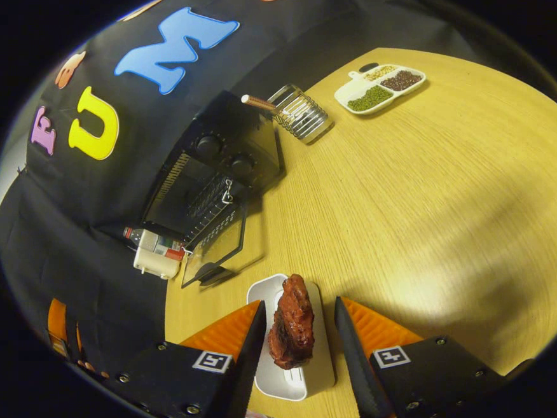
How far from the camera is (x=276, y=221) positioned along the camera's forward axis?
0.299 metres

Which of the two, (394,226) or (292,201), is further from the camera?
(292,201)

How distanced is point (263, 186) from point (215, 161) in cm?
10.2

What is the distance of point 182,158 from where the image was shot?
0.963ft

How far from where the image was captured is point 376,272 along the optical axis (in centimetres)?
14.9

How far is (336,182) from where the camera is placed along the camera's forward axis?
241 millimetres

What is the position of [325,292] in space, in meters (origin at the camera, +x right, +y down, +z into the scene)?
(0.044, 0.091, 0.177)

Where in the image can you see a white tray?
(285, 379)

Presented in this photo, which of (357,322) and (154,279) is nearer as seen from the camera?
(357,322)

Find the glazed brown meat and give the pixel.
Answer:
(292, 324)

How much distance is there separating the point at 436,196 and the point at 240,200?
29.3 cm

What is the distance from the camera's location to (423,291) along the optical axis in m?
0.110

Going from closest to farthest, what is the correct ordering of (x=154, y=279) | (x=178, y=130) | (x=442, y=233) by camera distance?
1. (x=442, y=233)
2. (x=178, y=130)
3. (x=154, y=279)

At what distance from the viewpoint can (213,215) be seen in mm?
375

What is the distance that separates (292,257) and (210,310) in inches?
9.52

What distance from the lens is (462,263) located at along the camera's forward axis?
0.095 meters

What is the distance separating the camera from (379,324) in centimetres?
8.7

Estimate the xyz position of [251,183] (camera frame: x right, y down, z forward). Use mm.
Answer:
(-47, -50, 348)

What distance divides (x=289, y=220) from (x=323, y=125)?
0.601ft
